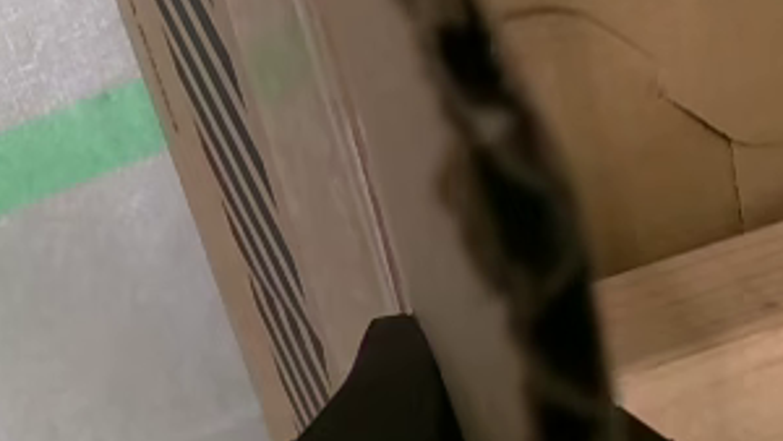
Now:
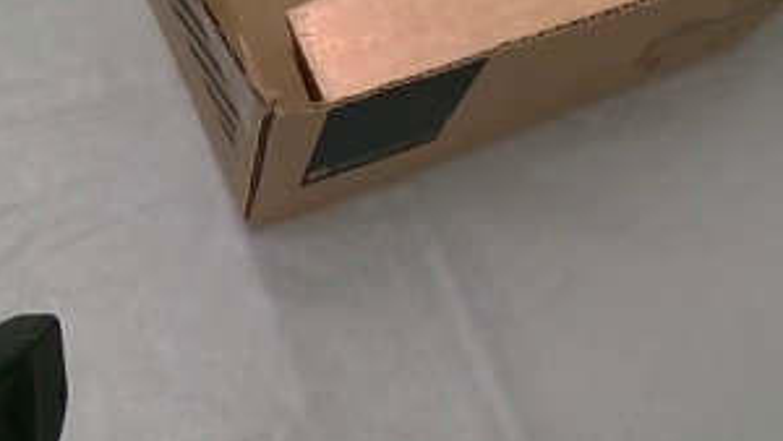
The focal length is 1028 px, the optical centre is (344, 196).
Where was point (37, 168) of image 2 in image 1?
out of view
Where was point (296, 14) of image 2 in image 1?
hidden
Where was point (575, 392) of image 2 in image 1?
out of view
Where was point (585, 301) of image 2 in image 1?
out of view
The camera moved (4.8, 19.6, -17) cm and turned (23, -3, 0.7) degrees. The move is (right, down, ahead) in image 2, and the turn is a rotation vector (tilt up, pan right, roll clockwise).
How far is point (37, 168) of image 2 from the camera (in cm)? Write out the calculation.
In image 1: out of view, so can't triangulate
Depth ≈ 37.6 cm
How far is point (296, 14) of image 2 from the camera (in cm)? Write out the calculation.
In image 1: hidden, so can't triangulate
Depth ≈ 36.6 cm
